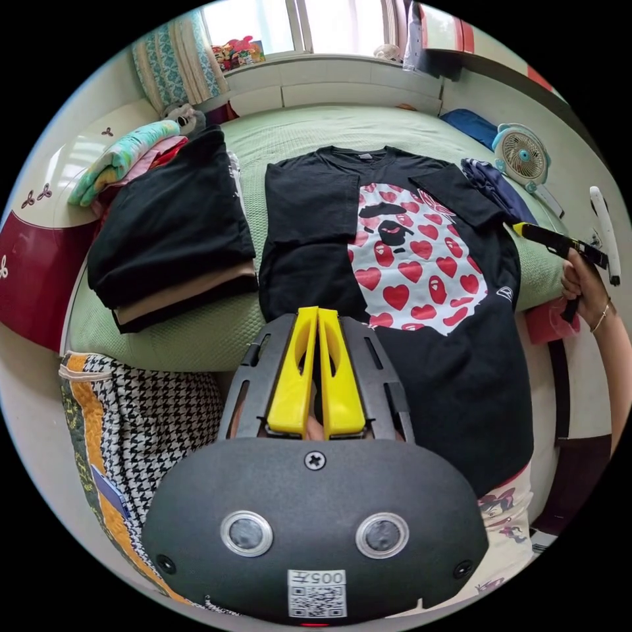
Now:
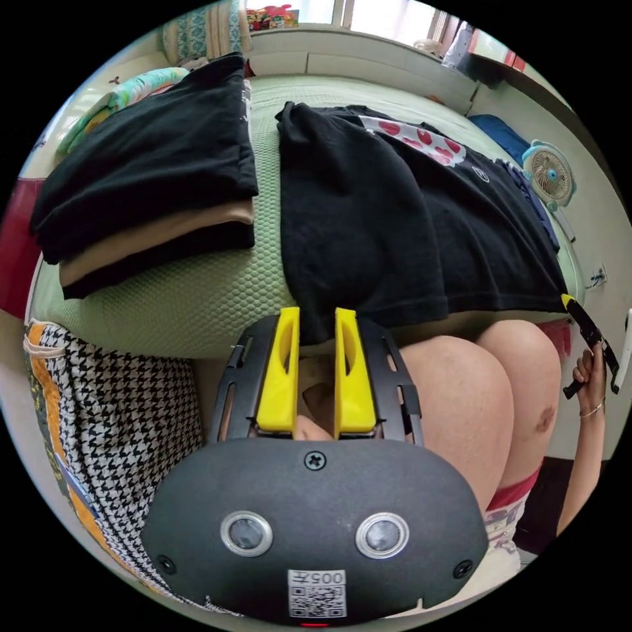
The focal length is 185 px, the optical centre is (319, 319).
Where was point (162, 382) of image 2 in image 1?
[195, 399]
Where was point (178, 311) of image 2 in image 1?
[211, 337]
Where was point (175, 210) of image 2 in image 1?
[203, 272]
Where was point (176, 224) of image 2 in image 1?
[205, 281]
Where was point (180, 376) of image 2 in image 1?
[210, 395]
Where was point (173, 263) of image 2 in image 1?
[205, 305]
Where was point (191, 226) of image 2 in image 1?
[216, 282]
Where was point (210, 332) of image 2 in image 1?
[235, 350]
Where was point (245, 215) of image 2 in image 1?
[250, 272]
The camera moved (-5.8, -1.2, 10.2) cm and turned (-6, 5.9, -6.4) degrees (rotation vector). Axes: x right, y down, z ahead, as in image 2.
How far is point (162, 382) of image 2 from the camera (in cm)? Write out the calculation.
Match in image 1: (195, 399)
Lens distortion: too large to triangulate
Depth ≈ 42.8 cm
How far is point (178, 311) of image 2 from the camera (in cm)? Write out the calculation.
Match in image 1: (211, 337)
Lens distortion: too large to triangulate
Depth ≈ 20.9 cm
